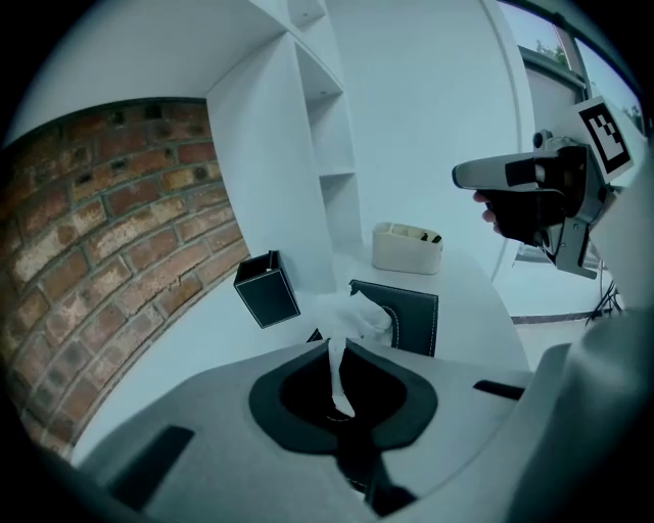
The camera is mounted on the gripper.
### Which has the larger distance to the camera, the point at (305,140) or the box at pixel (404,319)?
That's the point at (305,140).

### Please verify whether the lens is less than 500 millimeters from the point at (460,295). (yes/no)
Yes

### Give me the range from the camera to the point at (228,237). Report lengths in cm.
I'd say 38.2 centimeters.

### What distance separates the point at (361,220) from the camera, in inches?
The camera is 21.8 inches from the point at (361,220).

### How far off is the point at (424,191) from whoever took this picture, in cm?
About 48.5 centimeters.

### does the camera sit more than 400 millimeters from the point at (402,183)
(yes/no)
Yes

